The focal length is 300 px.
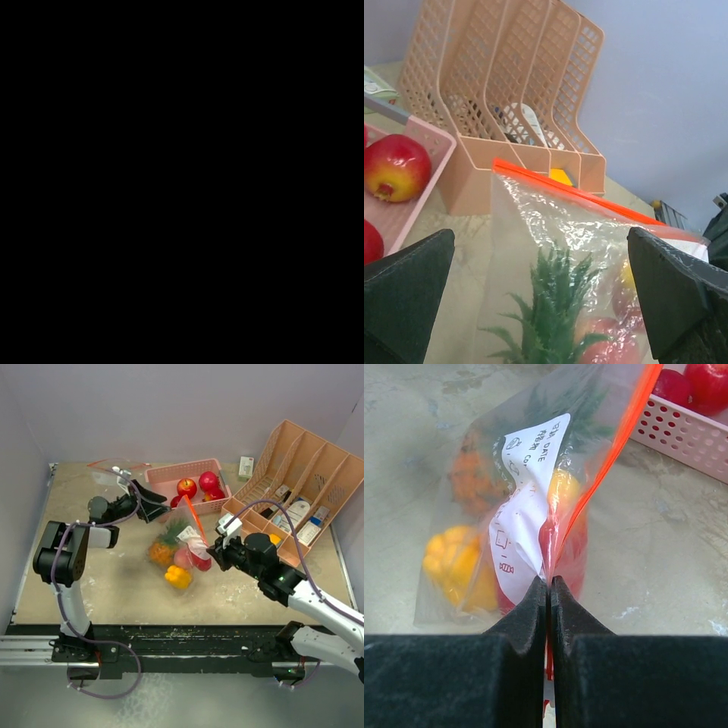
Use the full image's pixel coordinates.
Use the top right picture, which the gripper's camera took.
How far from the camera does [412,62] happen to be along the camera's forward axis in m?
0.508

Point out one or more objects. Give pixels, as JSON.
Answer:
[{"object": "bag", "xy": [567, 251]}, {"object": "green crown", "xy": [556, 304]}]

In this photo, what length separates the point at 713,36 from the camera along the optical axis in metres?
0.625

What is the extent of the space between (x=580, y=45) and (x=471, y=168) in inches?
17.37

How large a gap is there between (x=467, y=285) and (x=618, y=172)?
585 millimetres

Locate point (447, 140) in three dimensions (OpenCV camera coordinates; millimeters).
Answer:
(-124, -53, 378)

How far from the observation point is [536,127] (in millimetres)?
620

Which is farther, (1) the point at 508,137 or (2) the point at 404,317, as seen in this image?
(1) the point at 508,137

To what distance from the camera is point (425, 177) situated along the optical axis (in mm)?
348

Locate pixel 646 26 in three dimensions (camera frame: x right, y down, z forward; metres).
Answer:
(0.223, -0.346, 0.645)

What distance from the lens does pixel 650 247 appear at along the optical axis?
0.113 metres

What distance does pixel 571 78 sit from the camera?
671mm

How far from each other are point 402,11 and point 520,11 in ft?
0.735

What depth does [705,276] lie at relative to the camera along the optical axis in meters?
0.082

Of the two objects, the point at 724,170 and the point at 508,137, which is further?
the point at 724,170

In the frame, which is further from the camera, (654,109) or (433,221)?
(654,109)

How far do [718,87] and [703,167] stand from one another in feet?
0.675

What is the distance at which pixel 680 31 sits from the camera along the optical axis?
635 millimetres
